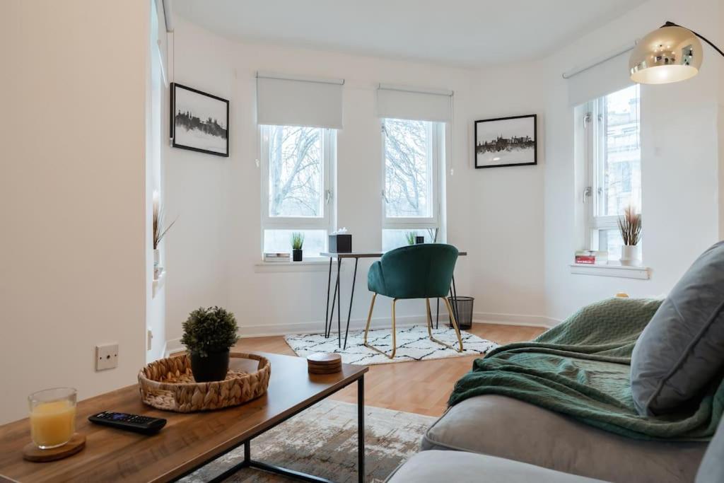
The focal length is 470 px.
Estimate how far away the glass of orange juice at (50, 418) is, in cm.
91.5
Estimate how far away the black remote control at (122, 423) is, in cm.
101.8
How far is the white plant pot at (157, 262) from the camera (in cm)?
293.7
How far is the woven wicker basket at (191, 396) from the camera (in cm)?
114.7
